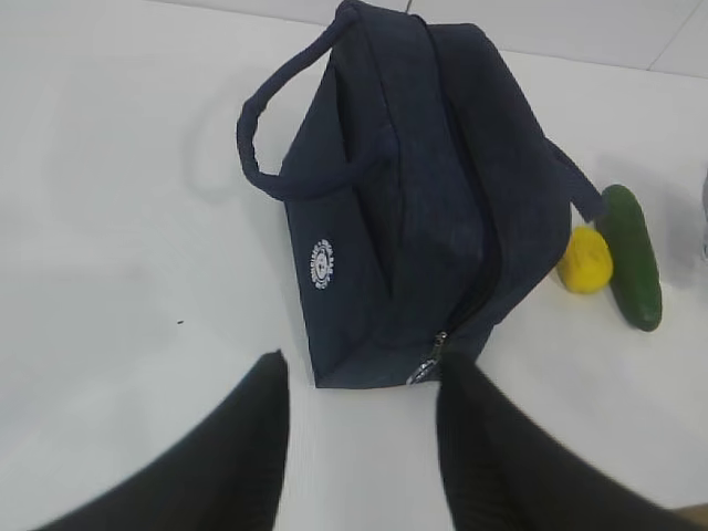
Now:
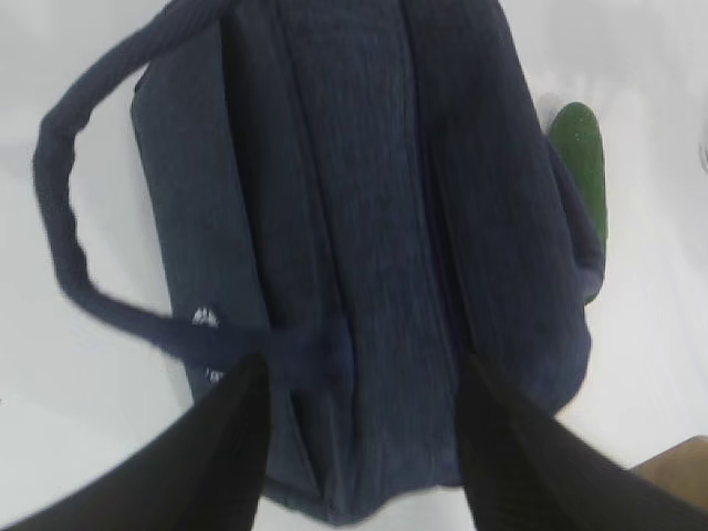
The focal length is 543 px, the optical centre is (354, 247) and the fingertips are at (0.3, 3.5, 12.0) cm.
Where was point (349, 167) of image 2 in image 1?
[398, 78]
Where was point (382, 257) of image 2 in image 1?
[418, 124]
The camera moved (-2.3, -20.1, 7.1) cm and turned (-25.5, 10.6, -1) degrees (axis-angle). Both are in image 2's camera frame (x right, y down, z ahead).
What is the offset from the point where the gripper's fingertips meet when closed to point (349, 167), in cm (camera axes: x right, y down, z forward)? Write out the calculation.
Same point in image 1: (398, 78)
Lens distortion: small
Corrected for the turn = (398, 78) rotated by (25.5, -10.6, 1) degrees = (300, -257)
Disparity in y = -257 - 167 = -424 px
Pixels from centre = -257 - 247 = -504 px
Depth = (focal length * move down - pixels from centre * move ahead) / disparity = (543 * (-20.1) - (-504) * 7.1) / (-424) = (-10914.3 - (-3578.4)) / (-424) = -7335.9 / (-424) = 17.3 cm
Right of the camera = (x - centre x) * depth / focal length = (349 - 354) * 17.3 / 543 = -0.2 cm
Down from the camera = (y - centre y) * depth / focal length = (167 - 247) * 17.3 / 543 = -2.5 cm
Offset = (right, down, depth) - fingertips = (-0.2, -2.5, 17.3) - (0.3, 3.5, 12.0) = (-0.5, -6.0, 5.3) cm
Is that point where the fingertips would close? no
